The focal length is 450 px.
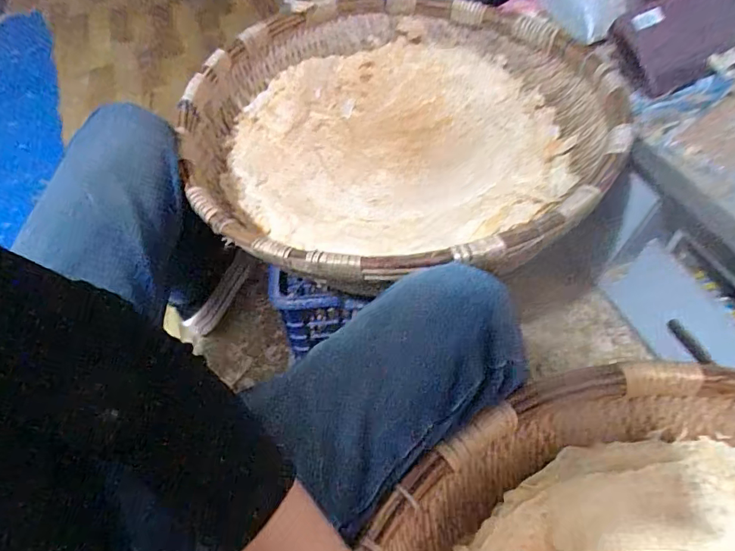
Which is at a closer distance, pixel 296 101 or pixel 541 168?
pixel 541 168

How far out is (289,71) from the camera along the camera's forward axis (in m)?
0.944

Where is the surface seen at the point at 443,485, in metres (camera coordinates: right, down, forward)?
(0.078, 0.217, 0.475)

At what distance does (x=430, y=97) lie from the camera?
2.998 feet

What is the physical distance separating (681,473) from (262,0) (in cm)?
250.1

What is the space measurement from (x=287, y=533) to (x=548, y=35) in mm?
871

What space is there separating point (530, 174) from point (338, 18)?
533mm

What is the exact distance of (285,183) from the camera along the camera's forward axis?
83.8cm

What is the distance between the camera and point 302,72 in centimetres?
94.8

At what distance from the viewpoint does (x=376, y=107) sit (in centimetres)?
94.3

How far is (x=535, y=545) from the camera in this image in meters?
0.434

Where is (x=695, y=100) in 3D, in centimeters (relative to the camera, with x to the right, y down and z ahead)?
(48.4, -26.0, 67.8)

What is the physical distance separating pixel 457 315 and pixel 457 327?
0.011 m

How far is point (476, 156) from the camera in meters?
0.860

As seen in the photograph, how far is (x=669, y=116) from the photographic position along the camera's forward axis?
26.87 inches

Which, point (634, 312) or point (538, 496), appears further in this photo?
point (634, 312)

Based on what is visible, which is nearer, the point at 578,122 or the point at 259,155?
the point at 578,122

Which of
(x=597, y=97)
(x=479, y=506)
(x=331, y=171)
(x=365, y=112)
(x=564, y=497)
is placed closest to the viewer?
(x=564, y=497)

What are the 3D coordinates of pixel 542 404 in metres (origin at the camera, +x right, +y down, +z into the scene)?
(0.168, 0.124, 0.444)

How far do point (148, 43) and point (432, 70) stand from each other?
63.02 inches

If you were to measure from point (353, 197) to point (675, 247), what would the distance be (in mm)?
565

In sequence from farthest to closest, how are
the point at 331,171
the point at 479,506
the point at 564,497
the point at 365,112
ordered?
1. the point at 365,112
2. the point at 331,171
3. the point at 479,506
4. the point at 564,497

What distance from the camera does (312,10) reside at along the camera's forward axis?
3.040 ft
